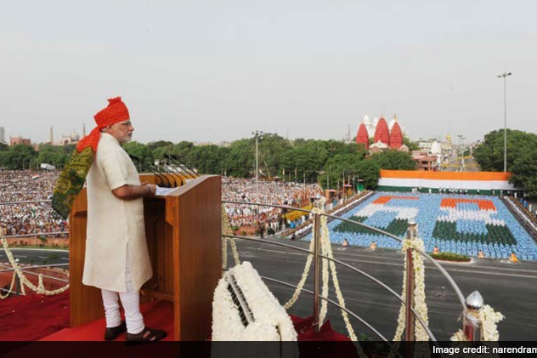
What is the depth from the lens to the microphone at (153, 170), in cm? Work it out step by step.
Edge pixels: (128, 153), (171, 185)
Physical span parallel to the image plane ≈ 44.2 cm
Span in the image = √((171 - 128)² + (185 - 153)²) = 54 px
Focal length ≈ 390 px
Distance = focal length × physical span / span in the image = 390 × 44.2 / 54 = 319.2 cm
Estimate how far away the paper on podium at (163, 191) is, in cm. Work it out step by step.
Edge pixels: (156, 186), (175, 189)
Physical span parallel to the image plane ≈ 13.1 cm
Span in the image = √((175 - 156)² + (189 - 186)²) = 19 px
Distance = focal length × physical span / span in the image = 390 × 13.1 / 19 = 268.9 cm
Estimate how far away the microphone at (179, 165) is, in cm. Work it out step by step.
Edge pixels: (164, 157), (199, 175)
Physical span parallel to the image plane ≈ 32.9 cm
Span in the image = √((199 - 164)² + (175 - 157)²) = 39 px
Distance = focal length × physical span / span in the image = 390 × 32.9 / 39 = 329.0 cm
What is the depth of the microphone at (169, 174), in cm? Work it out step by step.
Edge pixels: (155, 176), (184, 176)
Physical span parallel to the image plane ≈ 25.1 cm
Span in the image = 184 - 155 = 29 px
Distance = focal length × physical span / span in the image = 390 × 25.1 / 29 = 337.6 cm
